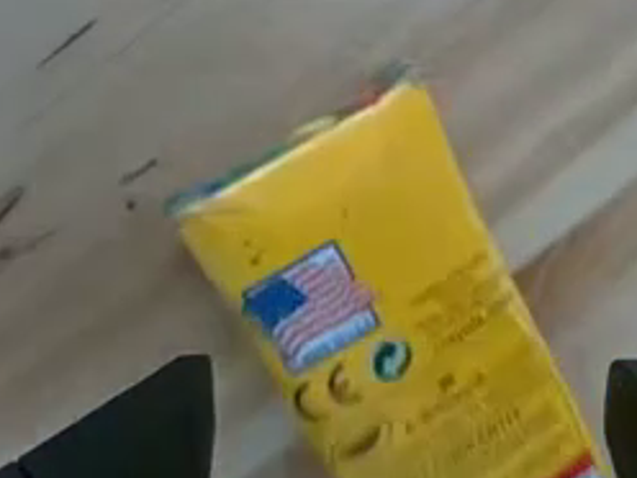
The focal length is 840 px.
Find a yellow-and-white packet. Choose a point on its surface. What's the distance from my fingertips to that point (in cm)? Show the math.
Where the fingertips would meet: at (406, 402), depth ≈ 11.0 cm
Yellow-and-white packet: at (427, 404), depth ≈ 11.1 cm
Forward = object depth − fingertip depth = 11.1 − 11.0 = 0.1 cm
Right of the fingertips ≈ 0.3 cm
Down from the fingertips ≈ 0.1 cm
Straight-line distance = √(forward² + right² + down²) = √(0.1² + 0.3² + 0.1²) = 0.3 cm
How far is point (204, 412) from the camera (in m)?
0.101
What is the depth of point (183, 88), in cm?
10.9
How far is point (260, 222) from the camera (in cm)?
10.0
